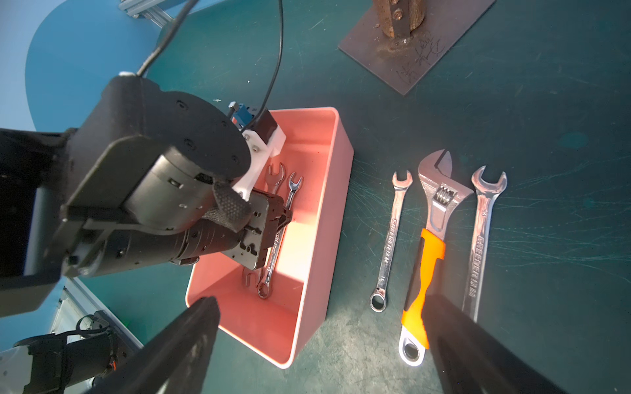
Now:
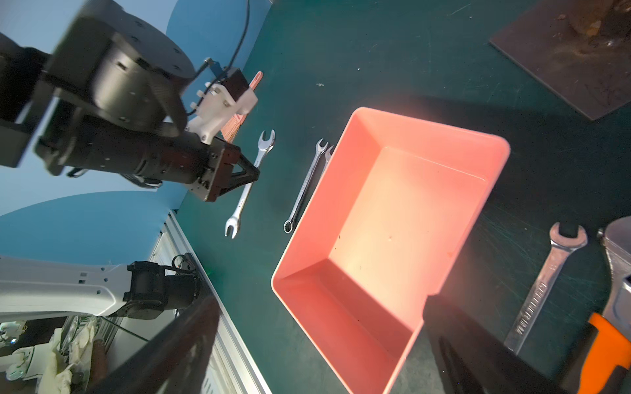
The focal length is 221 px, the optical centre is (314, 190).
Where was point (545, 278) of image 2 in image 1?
[395, 215]
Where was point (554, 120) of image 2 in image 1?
[384, 100]
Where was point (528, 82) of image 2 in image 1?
[366, 75]
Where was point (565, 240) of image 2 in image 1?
[401, 183]
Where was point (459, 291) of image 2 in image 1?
[346, 246]
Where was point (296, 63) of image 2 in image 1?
[193, 83]
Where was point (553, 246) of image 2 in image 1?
[396, 190]
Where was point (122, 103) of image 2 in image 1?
moved
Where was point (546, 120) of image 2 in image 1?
[380, 100]
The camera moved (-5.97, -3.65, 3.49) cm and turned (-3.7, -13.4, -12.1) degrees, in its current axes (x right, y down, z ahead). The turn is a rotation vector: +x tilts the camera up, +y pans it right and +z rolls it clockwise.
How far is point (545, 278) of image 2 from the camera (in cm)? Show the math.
Match in image 1: (395, 215)
Lens distortion: small
With the camera's turn undone = (395, 215) rotated by (3.7, 13.4, 12.1) degrees = (452, 227)
Parallax in x = 452 - 545 = -93 px
Pixels from centre = 452 - 314 = 138 px
Depth = (focal length * move right - pixels from centre * move ahead) / parallax = (221 * (-5.97) - 138 * 3.49) / (-93) = (-1319.37 - 481.62) / (-93) = -1800.99 / (-93) = 19.4 cm
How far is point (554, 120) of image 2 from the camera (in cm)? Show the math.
Match in image 1: (384, 100)
Lens distortion: small
With the camera's turn undone = (384, 100) rotated by (3.7, 13.4, 12.1) degrees = (472, 96)
Parallax in x = 472 - 554 = -82 px
Pixels from centre = 472 - 314 = 158 px
Depth = (focal length * move right - pixels from centre * move ahead) / parallax = (221 * (-5.97) - 158 * 3.49) / (-82) = (-1319.37 - 551.42) / (-82) = -1870.79 / (-82) = 22.8 cm
